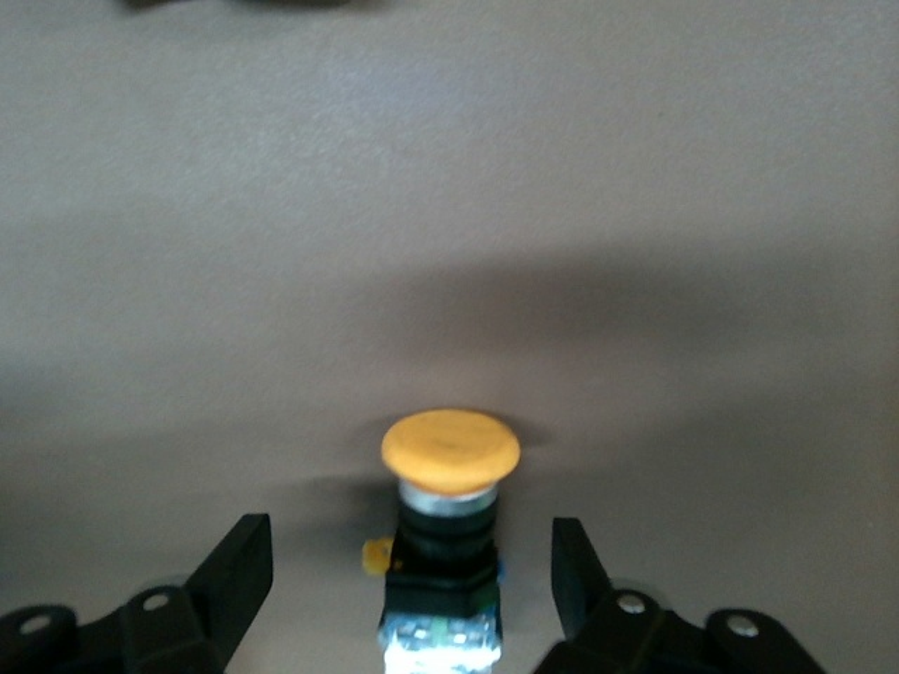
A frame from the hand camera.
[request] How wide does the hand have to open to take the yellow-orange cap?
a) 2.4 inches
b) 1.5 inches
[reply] b)
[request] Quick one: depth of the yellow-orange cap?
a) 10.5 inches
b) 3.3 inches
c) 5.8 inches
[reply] c)
